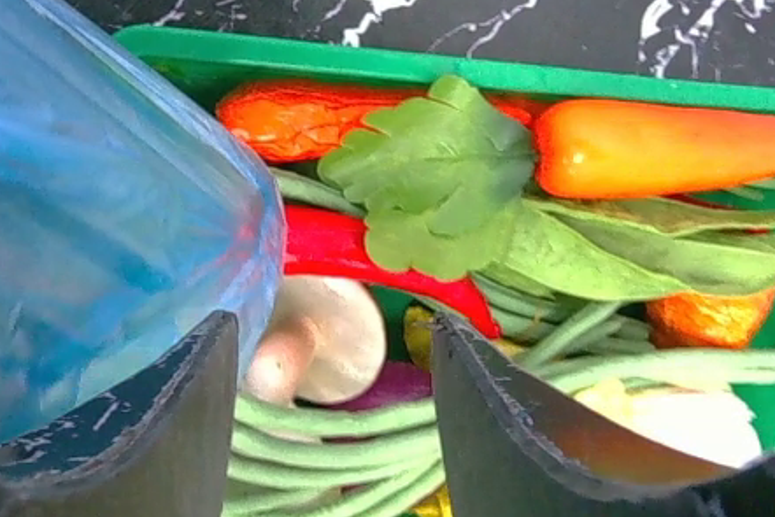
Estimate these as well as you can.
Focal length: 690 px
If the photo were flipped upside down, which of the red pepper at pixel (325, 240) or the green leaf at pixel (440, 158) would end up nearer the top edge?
the red pepper
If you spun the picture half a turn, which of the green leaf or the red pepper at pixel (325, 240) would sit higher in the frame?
the red pepper
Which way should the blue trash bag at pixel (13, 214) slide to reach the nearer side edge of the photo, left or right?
left
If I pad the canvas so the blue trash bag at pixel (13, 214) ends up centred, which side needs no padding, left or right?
right
